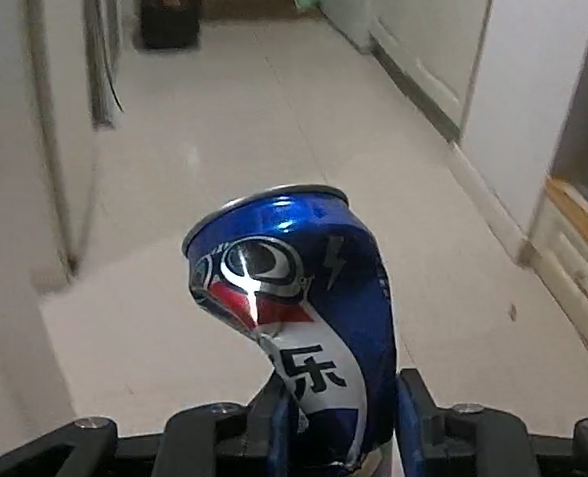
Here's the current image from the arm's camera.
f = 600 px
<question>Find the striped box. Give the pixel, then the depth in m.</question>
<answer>no striped box in view</answer>
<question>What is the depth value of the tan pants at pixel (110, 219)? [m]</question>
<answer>not in this picture</answer>
<question>In this image, which is closer: the spot at pixel (285, 64) or the spot at pixel (111, 42)?</question>
<answer>the spot at pixel (111, 42)</answer>
<question>Does the camera see the dented blue soda can at pixel (298, 301) at a greater distance than the spot at pixel (506, 229)?</question>
<answer>no</answer>
